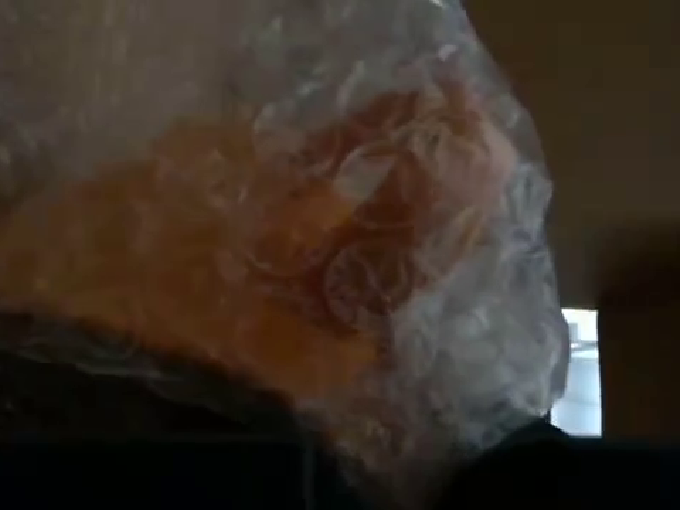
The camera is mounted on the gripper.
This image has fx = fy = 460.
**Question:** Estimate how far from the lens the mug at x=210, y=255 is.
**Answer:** Approx. 0.066 m.

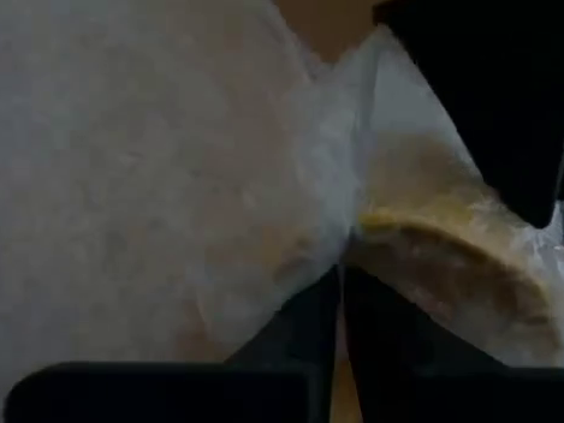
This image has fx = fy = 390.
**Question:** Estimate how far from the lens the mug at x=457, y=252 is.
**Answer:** Approx. 0.100 m.

